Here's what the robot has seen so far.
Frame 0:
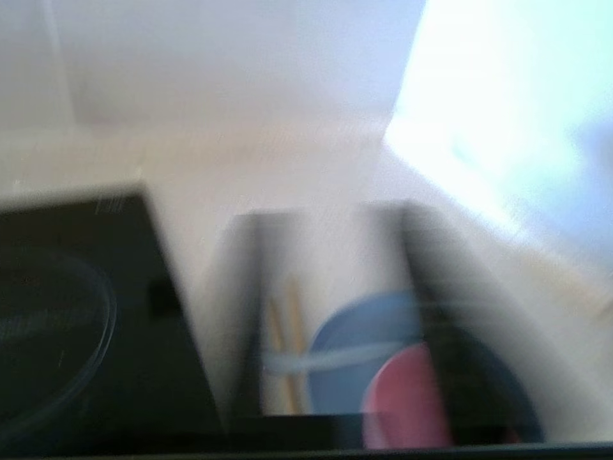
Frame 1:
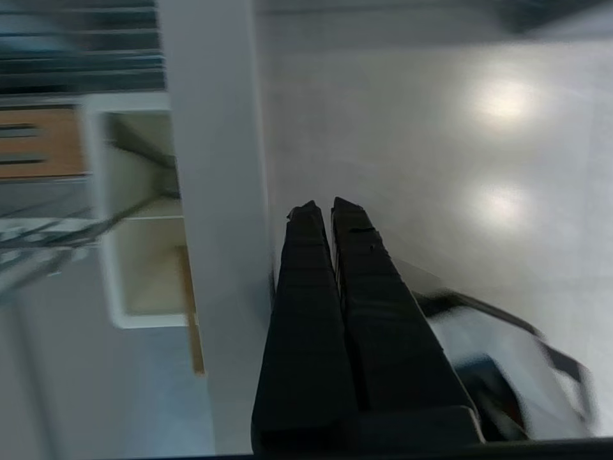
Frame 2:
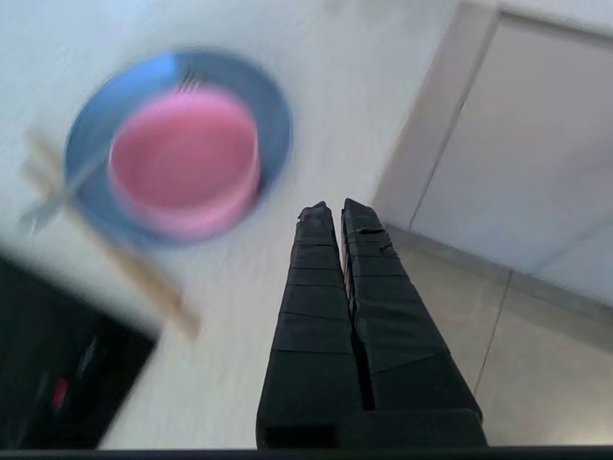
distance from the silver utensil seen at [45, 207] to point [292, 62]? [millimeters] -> 265 mm
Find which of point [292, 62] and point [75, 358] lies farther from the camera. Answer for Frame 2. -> Point [292, 62], I'd say.
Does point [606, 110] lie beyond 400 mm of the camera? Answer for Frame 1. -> Yep.
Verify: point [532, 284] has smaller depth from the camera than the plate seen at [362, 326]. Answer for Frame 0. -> Nope.
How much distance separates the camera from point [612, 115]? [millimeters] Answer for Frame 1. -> It's about 814 mm away.
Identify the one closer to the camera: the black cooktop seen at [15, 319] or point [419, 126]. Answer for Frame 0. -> The black cooktop seen at [15, 319] is the nearer one.
